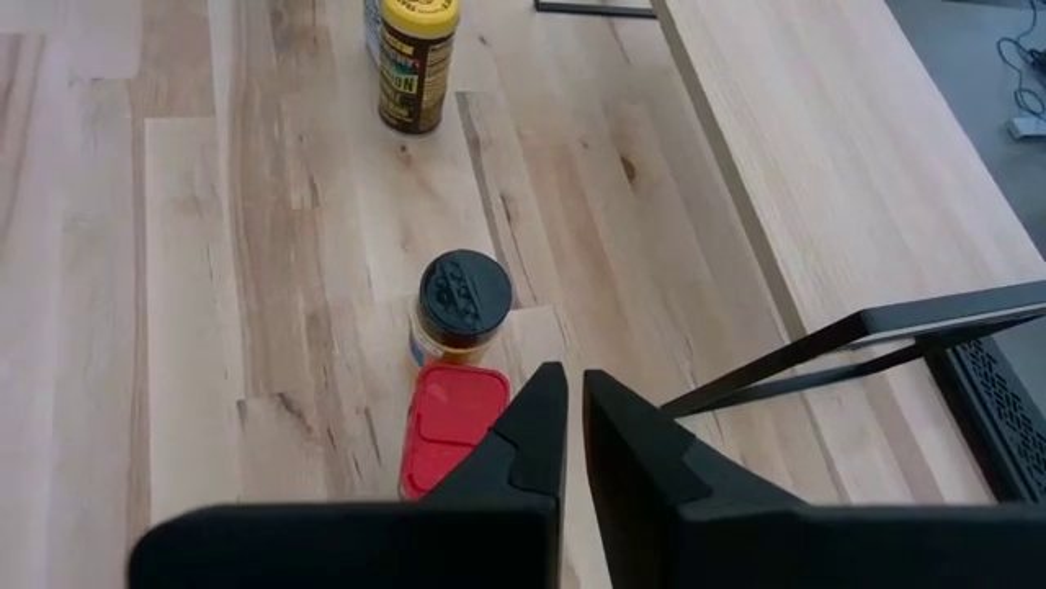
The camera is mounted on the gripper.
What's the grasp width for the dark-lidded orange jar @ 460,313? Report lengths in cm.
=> 4.6 cm
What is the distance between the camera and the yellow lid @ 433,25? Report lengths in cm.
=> 32.3 cm
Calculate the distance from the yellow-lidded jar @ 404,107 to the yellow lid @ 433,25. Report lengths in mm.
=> 77 mm
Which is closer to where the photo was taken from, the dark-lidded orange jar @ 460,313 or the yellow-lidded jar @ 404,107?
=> The dark-lidded orange jar
